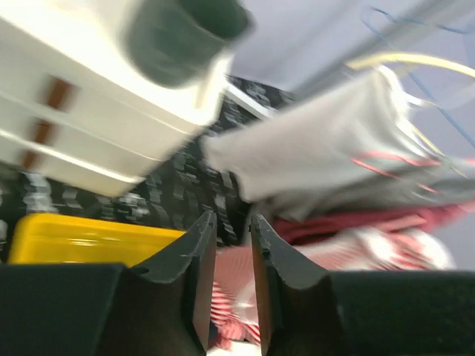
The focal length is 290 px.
Quick one: in the image, is the yellow bin at (47, 237) down or up from the grey garment at (289, 161)?
(1) down
(2) up
Answer: 1
Which horizontal direction in the frame should the gripper slide to get away from the red garment at (312, 230)?
(1) right
(2) left
Answer: 2
What is the depth of the yellow bin at (47, 237) relative to the grey garment at (289, 161), as seen from the camera: farther or closer?
(1) farther
(2) closer
Answer: 2
If the robot picked up the red garment at (312, 230), would it need to carry it left or right to reach the yellow bin at (47, 237)?
(1) right
(2) left
Answer: 2
State whether the grey garment at (289, 161) lies to the right or left of the yellow bin at (47, 237) as seen in the image.
(1) left
(2) right
Answer: 2
Would advancing the gripper 70 mm along its pointing direction leave the fingertips short of the point level with the red garment at (312, 230)?
(1) Yes
(2) No
Answer: 1
